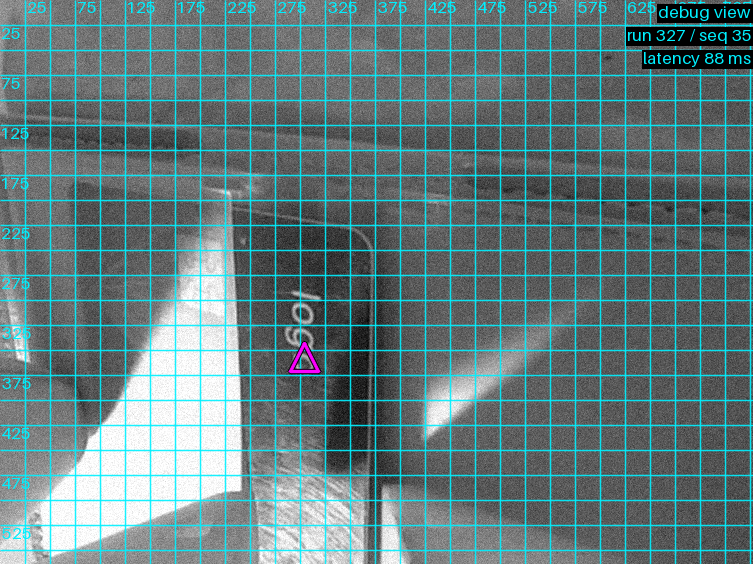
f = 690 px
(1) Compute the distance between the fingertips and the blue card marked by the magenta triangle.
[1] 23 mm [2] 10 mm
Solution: [1] 23 mm
